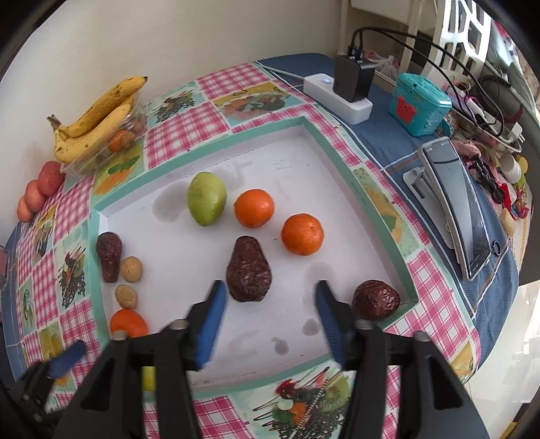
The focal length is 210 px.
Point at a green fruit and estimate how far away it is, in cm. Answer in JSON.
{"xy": [207, 191], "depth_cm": 17.4}
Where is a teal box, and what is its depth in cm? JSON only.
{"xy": [419, 104], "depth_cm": 19.5}
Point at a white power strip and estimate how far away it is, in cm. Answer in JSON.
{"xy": [317, 86], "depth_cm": 25.5}
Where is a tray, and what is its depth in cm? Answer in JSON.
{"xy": [272, 336], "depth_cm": 15.9}
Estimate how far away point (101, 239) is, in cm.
17.1
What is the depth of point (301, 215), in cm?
16.8
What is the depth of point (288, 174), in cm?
21.6
